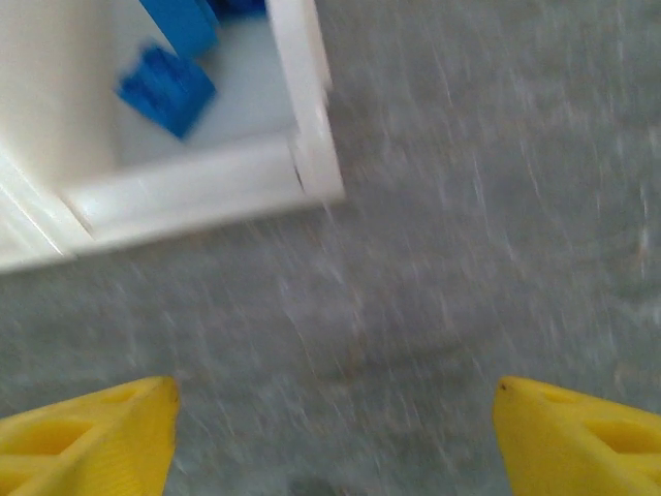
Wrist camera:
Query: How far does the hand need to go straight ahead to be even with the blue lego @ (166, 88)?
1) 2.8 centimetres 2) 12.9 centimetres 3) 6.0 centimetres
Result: 2
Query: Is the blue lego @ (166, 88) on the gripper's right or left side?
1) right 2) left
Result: 2
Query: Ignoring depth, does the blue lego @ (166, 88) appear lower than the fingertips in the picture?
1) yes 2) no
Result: 2
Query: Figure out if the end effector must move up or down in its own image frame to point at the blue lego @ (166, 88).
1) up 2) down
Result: 1
